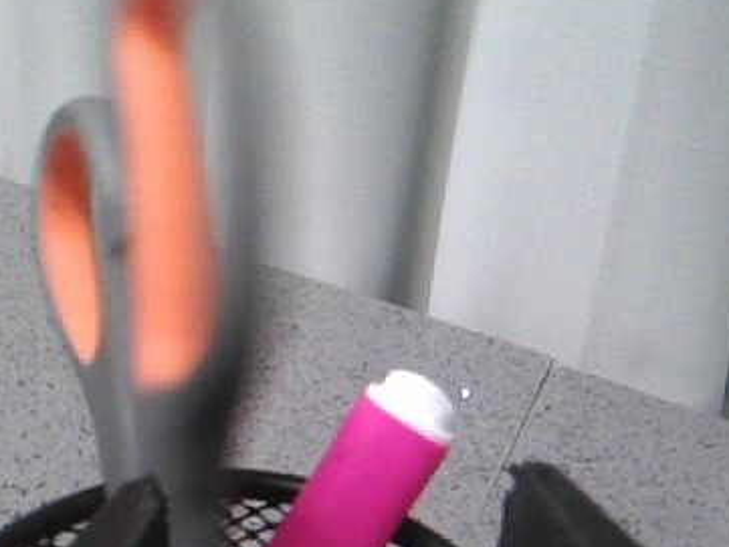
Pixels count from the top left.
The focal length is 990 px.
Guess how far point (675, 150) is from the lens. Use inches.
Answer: 14.9 in
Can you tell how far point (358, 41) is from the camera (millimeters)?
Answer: 428 mm
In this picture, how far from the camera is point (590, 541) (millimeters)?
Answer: 92 mm
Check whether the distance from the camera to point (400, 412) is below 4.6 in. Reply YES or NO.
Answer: NO
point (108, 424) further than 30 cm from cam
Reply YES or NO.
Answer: NO
